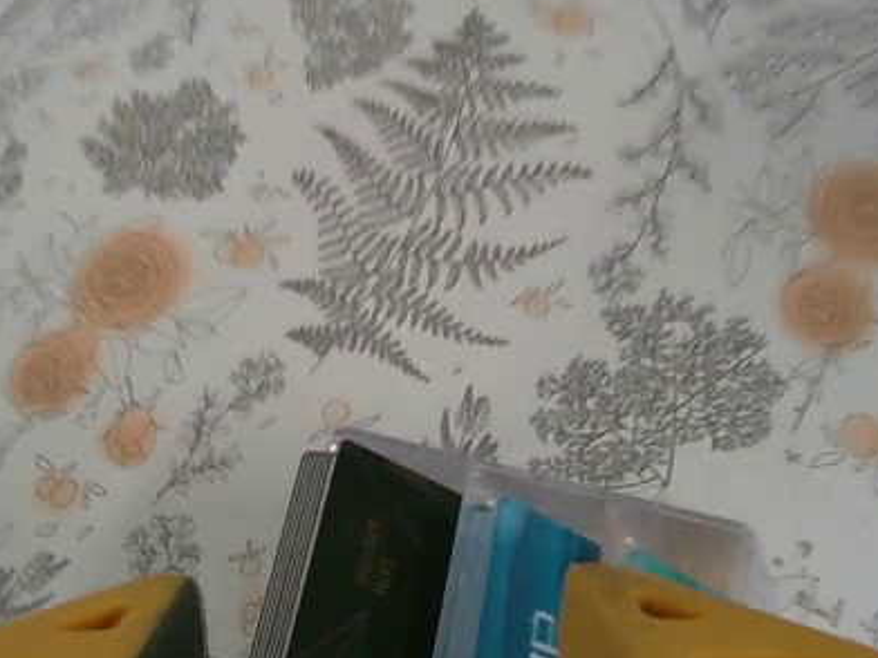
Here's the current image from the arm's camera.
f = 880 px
Query: To widen the gap between the blue card located at x=518, y=645 and the black card located at x=361, y=621 by moving only the black card located at x=361, y=621, should it be shoved right or left in the image?
Result: left
Query: Suppose the black card located at x=361, y=621 and the blue card located at x=518, y=645 swapped spots. In the image, which side of the blue card located at x=518, y=645 would the black card located at x=361, y=621 then be on: right or left?
Result: right
